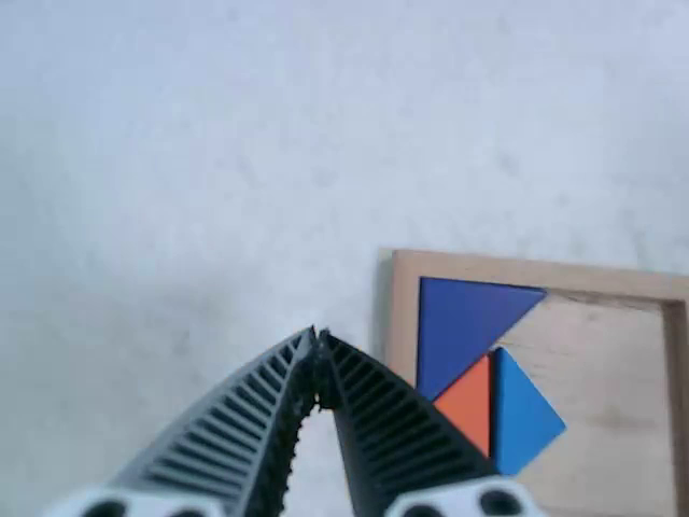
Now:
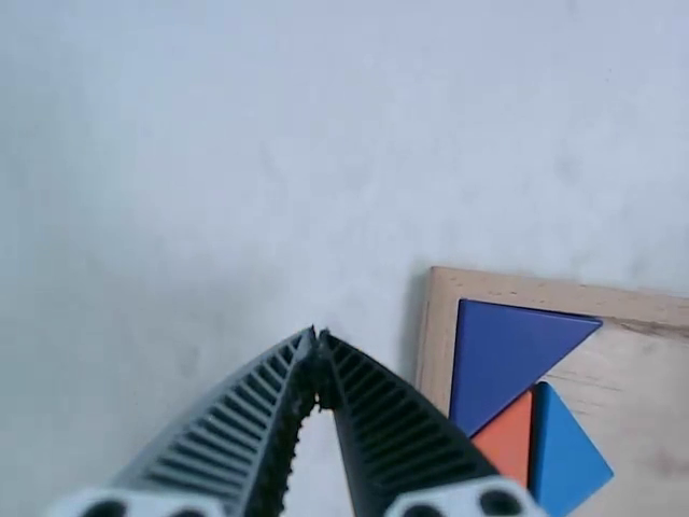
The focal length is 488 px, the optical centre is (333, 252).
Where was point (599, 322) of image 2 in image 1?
[543, 292]
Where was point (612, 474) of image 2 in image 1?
[564, 427]
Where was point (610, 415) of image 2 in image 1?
[561, 376]
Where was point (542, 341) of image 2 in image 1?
[494, 311]
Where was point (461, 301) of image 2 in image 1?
[422, 278]
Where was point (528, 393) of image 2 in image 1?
[485, 358]
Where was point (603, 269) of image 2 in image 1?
[546, 248]
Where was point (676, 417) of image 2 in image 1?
[621, 376]
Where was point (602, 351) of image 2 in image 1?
[549, 320]
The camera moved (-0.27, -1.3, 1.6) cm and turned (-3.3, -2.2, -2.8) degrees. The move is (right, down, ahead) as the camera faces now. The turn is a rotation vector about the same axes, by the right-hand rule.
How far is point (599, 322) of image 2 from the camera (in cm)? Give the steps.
Match in image 1: (543, 292)
Lens distortion: small
With the camera's turn undone = (543, 292) rotated by (3.3, 2.2, 2.8) degrees = (563, 275)
Parallax in y = 275 - 322 = -47 px
Pixels from centre = 275 - 252 = 23 px
Depth = (focal length · move down - pixels from centre · move ahead) / parallax = (488 · (-1.3) - 23 · 1.6) / (-47) = (-634.4 - 36.8) / (-47) = -671.2 / (-47) = 14.3 cm
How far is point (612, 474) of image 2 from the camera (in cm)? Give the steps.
Match in image 1: (564, 427)
Lens distortion: small
With the camera's turn undone = (564, 427) rotated by (3.3, 2.2, 2.8) degrees = (574, 410)
Parallax in y = 410 - 474 = -64 px
Pixels from centre = 410 - 252 = 158 px
Depth = (focal length · move down - pixels from centre · move ahead) / parallax = (488 · (-1.3) - 158 · 1.6) / (-64) = (-634.4 - 252.8) / (-64) = -887.2 / (-64) = 13.9 cm
